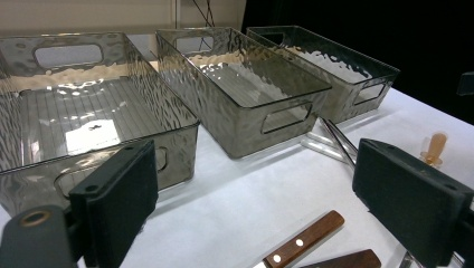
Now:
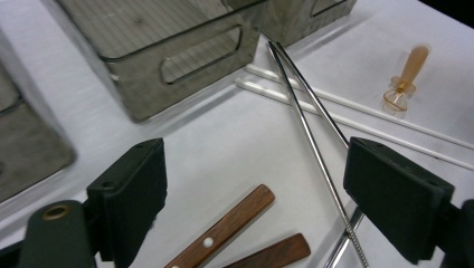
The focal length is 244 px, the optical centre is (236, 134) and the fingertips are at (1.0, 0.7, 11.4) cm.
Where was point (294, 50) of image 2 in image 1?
[340, 127]
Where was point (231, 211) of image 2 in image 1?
[314, 224]
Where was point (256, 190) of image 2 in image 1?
[329, 213]
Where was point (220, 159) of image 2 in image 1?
[297, 191]
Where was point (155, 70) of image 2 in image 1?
[261, 121]
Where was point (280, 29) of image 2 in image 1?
[330, 112]
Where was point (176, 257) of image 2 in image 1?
[276, 250]
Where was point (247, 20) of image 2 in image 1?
[316, 100]
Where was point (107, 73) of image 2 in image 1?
[229, 118]
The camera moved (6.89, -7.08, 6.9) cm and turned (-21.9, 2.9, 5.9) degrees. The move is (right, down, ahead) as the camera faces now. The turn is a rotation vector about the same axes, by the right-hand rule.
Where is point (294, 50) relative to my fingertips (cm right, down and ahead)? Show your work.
Match in image 1: (340, 127)
Lens distortion: small
Without the rotation = (340, 127) rotated by (21.9, -2.9, -5.9) degrees = (329, 18)
Disparity in x = 329 - 294 = 35 px
Pixels from centre = 329 - 236 = 93 px
Depth = (focal length * move right - pixels from centre * move ahead) / disparity = (244 * 6.89 - 93 * 6.9) / 35 = (1681.16 - 641.7) / 35 = 1039.46 / 35 = 29.7 cm
Right of the camera = (x - centre x) * depth / focal length = (294 - 236) * 29.7 / 244 = 7.1 cm
Down from the camera = (y - centre y) * depth / focal length = (50 - 134) * 29.7 / 244 = -10.2 cm
From the fingertips = (right, down, depth) - fingertips = (7.1, -10.2, 29.7) - (1.0, 0.7, 11.4) = (6.1, -10.9, 18.3) cm
Between the fingers? no
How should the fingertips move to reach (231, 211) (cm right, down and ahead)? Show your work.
Match in image 1: (314, 224)
Lens distortion: small
Without the rotation = (314, 224) rotated by (21.9, -2.9, -5.9) degrees = (300, 119)
Disparity in y = 119 - 211 = -92 px
Pixels from centre = 119 - 134 = -15 px
Depth = (focal length * move down - pixels from centre * move ahead) / disparity = (244 * (-7.08) - (-15) * 6.9) / (-92) = (-1727.52 - (-103.5)) / (-92) = -1624.02 / (-92) = 17.7 cm
Right of the camera = (x - centre x) * depth / focal length = (231 - 236) * 17.7 / 244 = -0.4 cm
Down from the camera = (y - centre y) * depth / focal length = (211 - 134) * 17.7 / 244 = 5.6 cm
From the fingertips = (right, down, depth) - fingertips = (-0.4, 5.6, 17.7) - (1.0, 0.7, 11.4) = (-1.4, 4.9, 6.3) cm
Between the fingers? no
